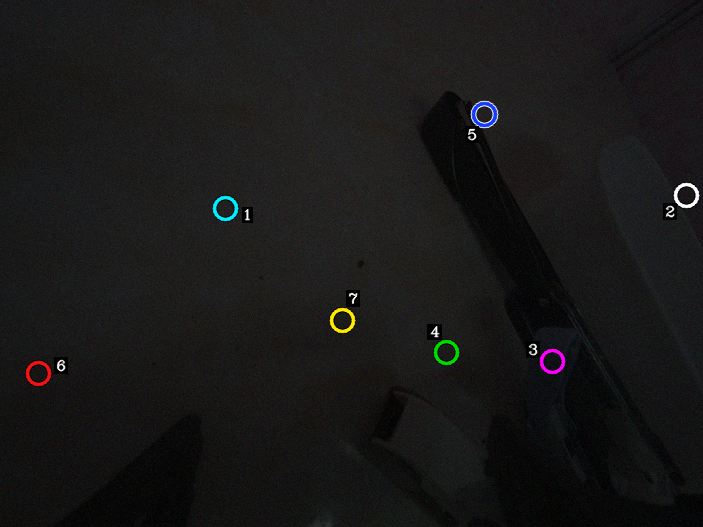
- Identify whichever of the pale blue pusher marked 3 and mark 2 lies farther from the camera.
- Mark 2.
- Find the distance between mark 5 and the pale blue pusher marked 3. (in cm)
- 21.3 centimeters.
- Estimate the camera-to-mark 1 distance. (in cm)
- 12.6 centimeters.
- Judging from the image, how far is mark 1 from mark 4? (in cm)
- 13.7 centimeters.
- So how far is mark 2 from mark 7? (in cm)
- 78.8 centimeters.
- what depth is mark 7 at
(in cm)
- 14.1 centimeters.
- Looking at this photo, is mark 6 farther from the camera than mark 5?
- Nope.
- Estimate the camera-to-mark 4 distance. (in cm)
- 17.1 centimeters.
